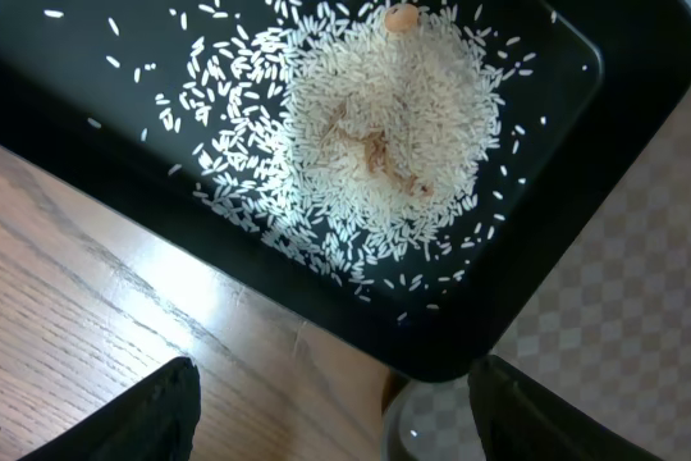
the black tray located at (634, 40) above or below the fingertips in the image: above
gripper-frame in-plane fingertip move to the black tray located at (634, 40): right: 13.4 cm; up: 6.8 cm
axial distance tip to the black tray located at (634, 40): 13.0 cm
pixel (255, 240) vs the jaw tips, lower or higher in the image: higher
